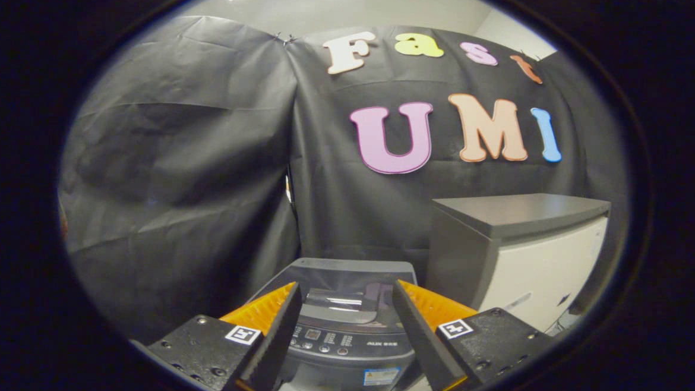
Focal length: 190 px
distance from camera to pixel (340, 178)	58 cm
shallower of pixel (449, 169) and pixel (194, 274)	Pixel (194, 274)
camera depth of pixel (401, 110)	49 cm
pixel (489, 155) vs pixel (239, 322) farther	Pixel (489, 155)
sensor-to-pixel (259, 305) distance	10 cm
